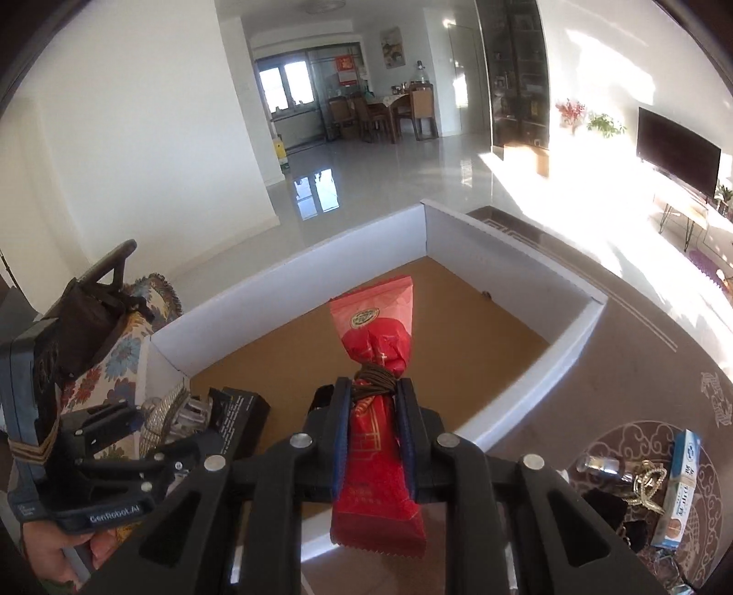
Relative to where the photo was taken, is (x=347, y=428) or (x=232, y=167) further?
(x=232, y=167)

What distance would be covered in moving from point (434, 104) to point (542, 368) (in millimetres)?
4377

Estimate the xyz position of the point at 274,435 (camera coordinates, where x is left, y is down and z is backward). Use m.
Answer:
(0.113, 0.139, -0.290)

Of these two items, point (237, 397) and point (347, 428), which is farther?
point (237, 397)

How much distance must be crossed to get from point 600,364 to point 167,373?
0.594 meters

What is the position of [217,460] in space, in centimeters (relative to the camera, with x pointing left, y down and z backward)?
(4.4, 4.2, -6.4)

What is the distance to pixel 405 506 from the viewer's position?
83 mm

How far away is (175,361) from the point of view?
34.0cm

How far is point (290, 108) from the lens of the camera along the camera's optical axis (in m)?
3.887

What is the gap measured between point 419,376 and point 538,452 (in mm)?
167

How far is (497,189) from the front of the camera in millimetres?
2091

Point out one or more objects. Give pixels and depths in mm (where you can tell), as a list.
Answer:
- small clear bottle (603, 465)
- blue-and-white carton (681, 494)
- gold chain (648, 483)
- red packet (376, 412): 105 mm

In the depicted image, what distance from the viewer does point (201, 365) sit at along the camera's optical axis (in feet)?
1.218

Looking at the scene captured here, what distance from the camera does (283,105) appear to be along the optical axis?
381.4 centimetres

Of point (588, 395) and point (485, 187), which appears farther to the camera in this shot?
point (485, 187)

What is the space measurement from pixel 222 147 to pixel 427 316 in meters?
1.826

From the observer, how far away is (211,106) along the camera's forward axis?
119.0 centimetres

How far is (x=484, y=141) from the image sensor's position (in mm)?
3215
